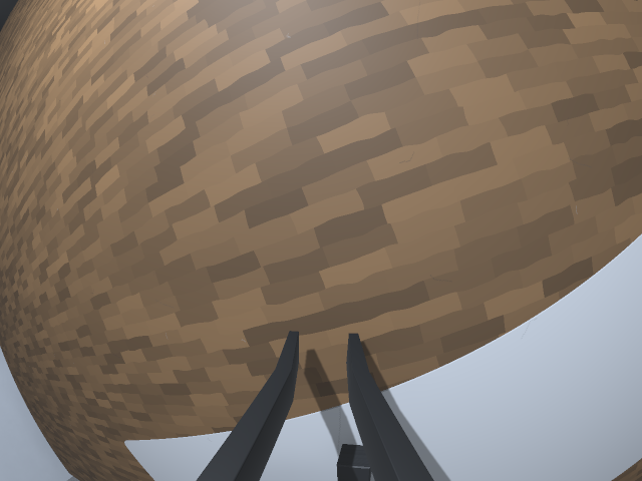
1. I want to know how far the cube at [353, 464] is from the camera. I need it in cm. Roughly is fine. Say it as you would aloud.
twelve centimetres
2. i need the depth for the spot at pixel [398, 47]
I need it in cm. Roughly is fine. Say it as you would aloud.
eleven centimetres
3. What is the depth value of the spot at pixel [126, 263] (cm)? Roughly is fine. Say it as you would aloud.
seventeen centimetres
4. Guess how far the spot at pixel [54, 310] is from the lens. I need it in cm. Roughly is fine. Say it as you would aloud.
twenty-one centimetres
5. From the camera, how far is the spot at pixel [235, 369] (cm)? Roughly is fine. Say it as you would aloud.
fifteen centimetres
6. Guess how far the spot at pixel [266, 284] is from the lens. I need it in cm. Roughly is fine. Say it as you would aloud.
fourteen centimetres
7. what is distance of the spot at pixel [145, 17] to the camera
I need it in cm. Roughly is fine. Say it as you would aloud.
fourteen centimetres
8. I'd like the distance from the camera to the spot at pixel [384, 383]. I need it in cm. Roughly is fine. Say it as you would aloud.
thirteen centimetres
